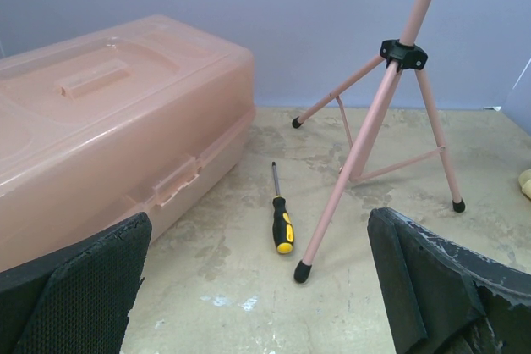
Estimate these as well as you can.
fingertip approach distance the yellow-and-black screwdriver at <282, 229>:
18.7 cm
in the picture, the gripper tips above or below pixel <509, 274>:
above
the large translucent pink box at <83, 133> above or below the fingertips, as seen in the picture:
above
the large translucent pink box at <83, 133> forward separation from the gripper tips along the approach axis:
15.6 cm
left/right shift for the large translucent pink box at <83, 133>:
left by 17.6 cm
